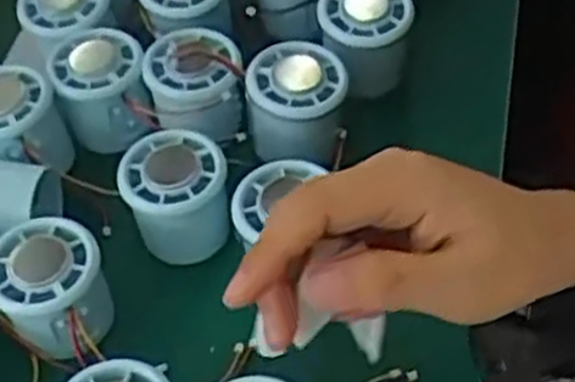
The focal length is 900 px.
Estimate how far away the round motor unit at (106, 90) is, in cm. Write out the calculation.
Edge pixels: (100, 28), (101, 154)
True span ~ 7.7 cm
Span in the image = sqrt((101 - 100)**2 + (154 - 28)**2) = 126 px
Distance = focal length * true span / span in the image = 900 * 7.7 / 126 = 55.0 cm
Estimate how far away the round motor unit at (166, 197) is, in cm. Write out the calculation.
Edge pixels: (174, 129), (174, 266)
True span ~ 7.6 cm
Span in the image = 266 - 129 = 137 px
Distance = focal length * true span / span in the image = 900 * 7.6 / 137 = 49.9 cm
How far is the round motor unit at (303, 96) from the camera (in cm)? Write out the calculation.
Edge pixels: (296, 40), (296, 159)
True span ~ 6.8 cm
Span in the image = 159 - 40 = 119 px
Distance = focal length * true span / span in the image = 900 * 6.8 / 119 = 51.4 cm
